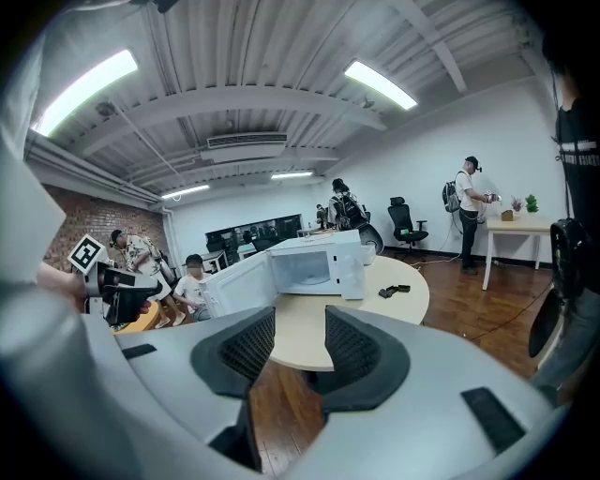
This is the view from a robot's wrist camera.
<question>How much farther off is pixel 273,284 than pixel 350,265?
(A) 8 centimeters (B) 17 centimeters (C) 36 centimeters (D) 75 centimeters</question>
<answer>B</answer>
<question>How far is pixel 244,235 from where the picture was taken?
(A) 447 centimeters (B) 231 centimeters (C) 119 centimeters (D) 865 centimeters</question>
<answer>A</answer>
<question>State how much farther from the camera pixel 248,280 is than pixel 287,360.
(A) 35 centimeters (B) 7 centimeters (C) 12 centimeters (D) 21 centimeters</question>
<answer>D</answer>
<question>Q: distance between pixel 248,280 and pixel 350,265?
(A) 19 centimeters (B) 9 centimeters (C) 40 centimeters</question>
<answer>C</answer>
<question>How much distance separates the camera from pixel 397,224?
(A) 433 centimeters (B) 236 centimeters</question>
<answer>B</answer>
